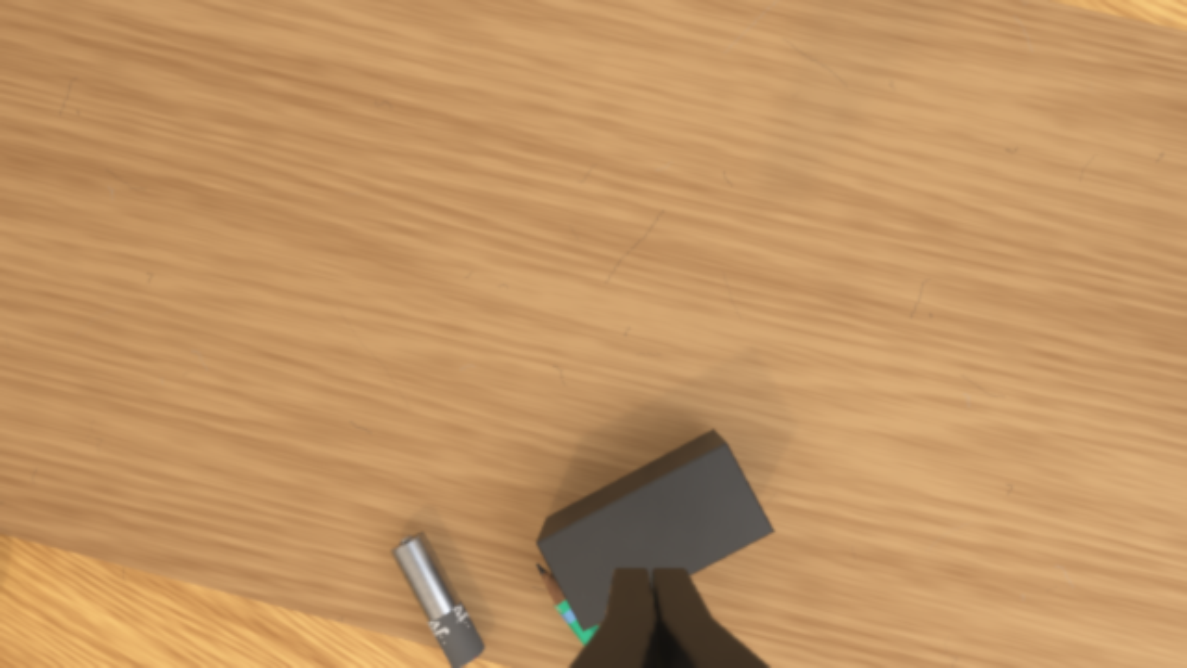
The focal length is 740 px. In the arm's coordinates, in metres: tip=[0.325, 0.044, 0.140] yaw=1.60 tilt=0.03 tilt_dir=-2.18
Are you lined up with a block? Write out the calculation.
Block: pixel (653, 524)
Spot straight below the gripper: (640, 508)
Offset right in the image ≈ 0.004 m
Offset up in the image ≈ -0.005 m
Image right, in the arm's axes = (cos(yaw), sin(yaw)) = (cos(1.60), sin(1.60)) = (-0.029, 1.000)
Image up, in the arm's axes = (-sin(yaw), cos(yaw)) = (-1.000, -0.029)
Move = offset right × image right + offset up × image up = 0.004 × (-0.029, 1.000) + (-0.005) × (-1.000, -0.029) = (0.005, 0.004) m
Target = tip + move = (0.325, 0.044) + (0.005, 0.004) = (0.330, 0.048) m
Distance to move = √(0.005² + 0.004²) = 0.006 m
Lined up (within 0.02 m)? 0.006 < 0.02, so yes
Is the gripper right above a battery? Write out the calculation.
Battery: pixel (438, 600)
Spot straight below the gripper: (640, 508)
Offset right in the image ≈ -0.074 m
Offset up in the image ≈ -0.040 m
Image right, in the arm's axes = (cos(yaw), sin(yaw)) = (cos(1.60), sin(1.60)) = (-0.029, 1.000)
Image up, in the arm's axes = (-sin(yaw), cos(yaw)) = (-1.000, -0.029)
Move = offset right × image right + offset up × image up = -0.074 × (-0.029, 1.000) + (-0.040) × (-1.000, -0.029) = (0.042, -0.073) m
Target = tip + move = (0.325, 0.044) + (0.042, -0.073) = (0.367, -0.029) m
Distance to move = √(0.042² + (-0.073)²) = 0.084 m
Lined up (within 0.02 m)? 0.084 ≥ 0.02, so no
